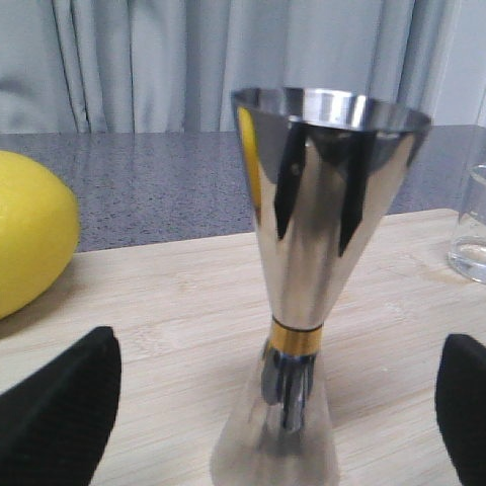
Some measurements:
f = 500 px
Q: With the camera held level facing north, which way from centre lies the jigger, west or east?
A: east
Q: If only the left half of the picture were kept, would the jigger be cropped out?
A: yes
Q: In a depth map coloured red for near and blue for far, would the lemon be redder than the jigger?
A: no
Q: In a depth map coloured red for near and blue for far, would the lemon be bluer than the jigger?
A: yes
